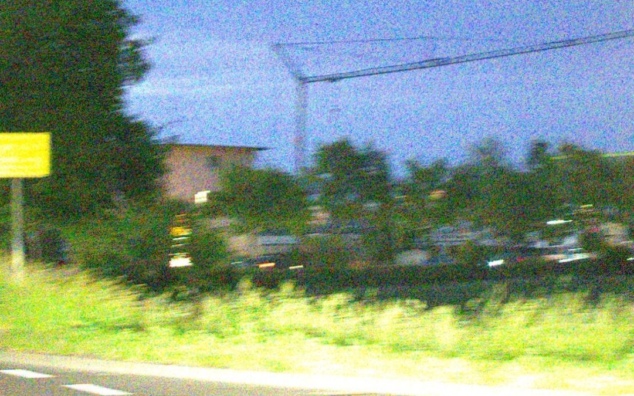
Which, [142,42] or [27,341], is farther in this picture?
[142,42]

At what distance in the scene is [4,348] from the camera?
84.6 feet

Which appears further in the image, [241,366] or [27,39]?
[27,39]

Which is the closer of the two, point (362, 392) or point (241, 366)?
point (362, 392)

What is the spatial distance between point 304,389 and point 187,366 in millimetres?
2255

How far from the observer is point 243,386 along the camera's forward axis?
63.9 ft

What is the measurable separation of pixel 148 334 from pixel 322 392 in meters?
4.74

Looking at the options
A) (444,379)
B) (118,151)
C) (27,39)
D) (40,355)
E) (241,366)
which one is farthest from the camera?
(118,151)

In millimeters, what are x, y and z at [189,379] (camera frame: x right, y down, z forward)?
(-1302, 1840, 20462)

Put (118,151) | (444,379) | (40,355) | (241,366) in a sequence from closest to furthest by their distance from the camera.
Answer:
1. (444,379)
2. (241,366)
3. (40,355)
4. (118,151)

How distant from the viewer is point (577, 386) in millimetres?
16463

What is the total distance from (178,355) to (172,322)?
13.9 feet

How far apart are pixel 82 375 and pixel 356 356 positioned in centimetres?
396

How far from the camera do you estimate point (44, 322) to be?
2574 centimetres

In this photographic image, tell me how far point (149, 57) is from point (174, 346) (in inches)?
973

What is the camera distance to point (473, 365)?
704 inches

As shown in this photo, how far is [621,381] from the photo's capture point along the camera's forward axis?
16.3 meters

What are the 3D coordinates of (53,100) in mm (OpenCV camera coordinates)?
(-5944, -2198, 45301)

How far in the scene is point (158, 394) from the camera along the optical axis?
61.3 ft

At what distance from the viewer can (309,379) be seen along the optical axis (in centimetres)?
1890

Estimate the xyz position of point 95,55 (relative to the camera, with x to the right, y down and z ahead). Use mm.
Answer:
(-4641, -2964, 42151)

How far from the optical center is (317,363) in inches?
752

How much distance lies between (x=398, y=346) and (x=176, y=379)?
2.41 metres
